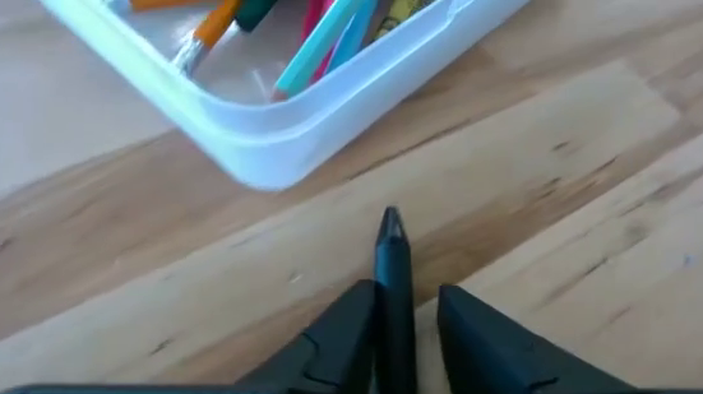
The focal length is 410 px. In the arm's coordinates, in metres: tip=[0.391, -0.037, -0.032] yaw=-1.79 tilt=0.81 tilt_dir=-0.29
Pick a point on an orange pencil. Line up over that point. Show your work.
Orange pencil: pixel (209, 31)
Going straight down, the gripper lands at: (411, 305)
Error right in the picture ~ -0.051 m
Error up in the picture ~ 0.053 m
Picture right, in the arm's axes = (cos(yaw), sin(yaw)) = (cos(-1.79), sin(-1.79)) = (-0.217, -0.976)
Picture up, in the arm's axes = (-sin(yaw), cos(yaw)) = (0.976, -0.217)
Move = error right * picture right + error up * picture up = -0.051 * (-0.217, -0.976) + 0.053 * (0.976, -0.217) = (0.063, 0.038) m
New position = tip + move = (0.391, -0.037) + (0.063, 0.038) = (0.454, 0.001) m
Distance to move = sqrt(0.063**2 + 0.038**2) = 0.074 m
Lined up to begin with (within 0.02 m)? 0.074 >= 0.02, so no
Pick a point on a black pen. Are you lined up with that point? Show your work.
Black pen: pixel (397, 376)
Going straight down, the gripper lands at: (411, 305)
Error right in the picture ~ -0.008 m
Error up in the picture ~ -0.022 m
Picture right, in the arm's axes = (cos(yaw), sin(yaw)) = (cos(-1.79), sin(-1.79)) = (-0.217, -0.976)
Picture up, in the arm's axes = (-sin(yaw), cos(yaw)) = (0.976, -0.217)
Move = error right * picture right + error up * picture up = -0.008 * (-0.217, -0.976) + (-0.022) * (0.976, -0.217) = (-0.020, 0.013) m
New position = tip + move = (0.391, -0.037) + (-0.020, 0.013) = (0.371, -0.024) m
Distance to move = sqrt((-0.020)**2 + 0.013**2) = 0.024 m
Lined up (within 0.02 m)? 0.024 >= 0.02, so no
